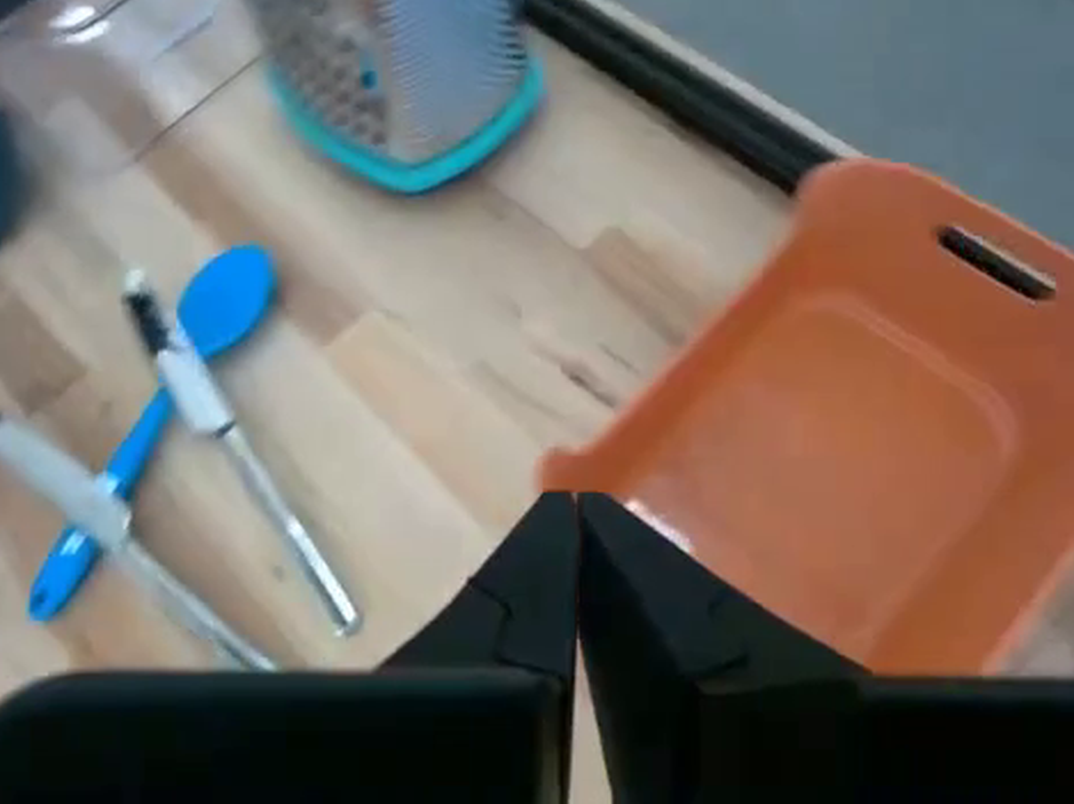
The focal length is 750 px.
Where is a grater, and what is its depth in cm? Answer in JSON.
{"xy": [401, 67], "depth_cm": 33.4}
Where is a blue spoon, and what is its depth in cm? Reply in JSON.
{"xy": [227, 292], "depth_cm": 38.2}
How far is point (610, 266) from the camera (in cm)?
37.6
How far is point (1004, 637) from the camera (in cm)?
21.7
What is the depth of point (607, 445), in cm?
29.0
